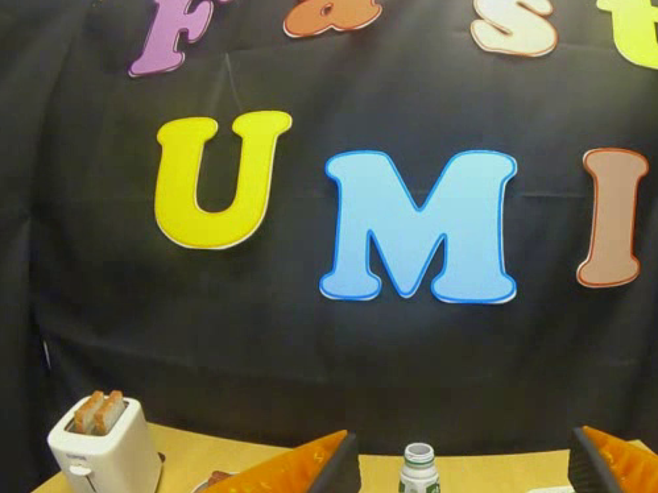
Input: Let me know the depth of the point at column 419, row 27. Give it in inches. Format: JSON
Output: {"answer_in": 30.7}
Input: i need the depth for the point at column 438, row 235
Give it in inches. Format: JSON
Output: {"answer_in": 29.8}
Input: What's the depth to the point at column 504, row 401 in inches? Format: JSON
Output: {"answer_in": 28.4}
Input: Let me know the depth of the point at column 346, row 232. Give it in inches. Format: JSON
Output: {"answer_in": 31.3}
